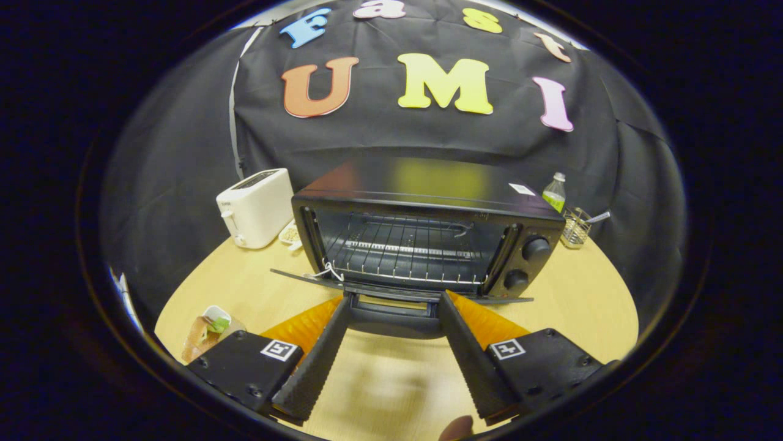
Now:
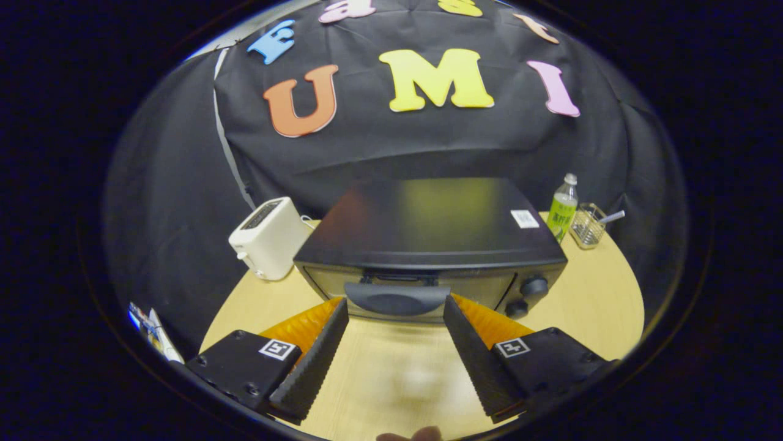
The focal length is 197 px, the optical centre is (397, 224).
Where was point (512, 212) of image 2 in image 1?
[510, 184]
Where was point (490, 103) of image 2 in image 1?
[490, 110]
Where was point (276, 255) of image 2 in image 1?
[263, 220]
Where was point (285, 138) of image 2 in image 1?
[292, 117]
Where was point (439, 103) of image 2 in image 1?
[443, 104]
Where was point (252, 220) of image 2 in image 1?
[244, 185]
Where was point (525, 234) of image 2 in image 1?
[524, 197]
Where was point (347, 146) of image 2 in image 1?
[350, 132]
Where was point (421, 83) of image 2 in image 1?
[430, 85]
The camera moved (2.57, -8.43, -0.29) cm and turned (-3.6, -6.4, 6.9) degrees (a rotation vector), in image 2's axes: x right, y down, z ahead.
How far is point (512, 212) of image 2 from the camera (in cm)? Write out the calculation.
Match in image 1: (510, 184)
Lens distortion: too large to triangulate
Depth by eye ≈ 22.9 cm
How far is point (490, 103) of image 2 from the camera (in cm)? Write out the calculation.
Match in image 1: (490, 110)
Lens distortion: too large to triangulate
Depth by eye ≈ 46.5 cm
